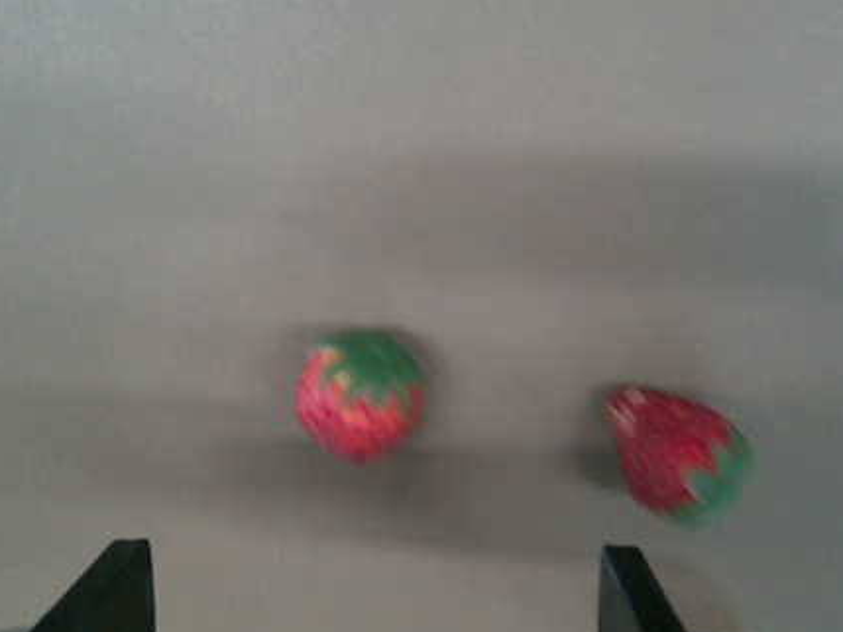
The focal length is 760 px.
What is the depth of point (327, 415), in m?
0.18
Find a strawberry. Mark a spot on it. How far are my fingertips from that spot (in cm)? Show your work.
Where the fingertips would meet: pixel (383, 560), depth ~ 16.4 cm
Strawberry: pixel (356, 403), depth ~ 18.2 cm
Forward = object depth - fingertip depth = 18.2 - 16.4 = 1.8 cm
Right of the fingertips ~ -0.7 cm
Down from the fingertips ~ -3.1 cm
Total distance = sqrt(forward**2 + right**2 + down**2) = sqrt(1.8**2 + (-0.7)**2 + (-3.1)**2) = 3.7 cm
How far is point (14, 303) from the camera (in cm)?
20.7
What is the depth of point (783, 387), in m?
0.20
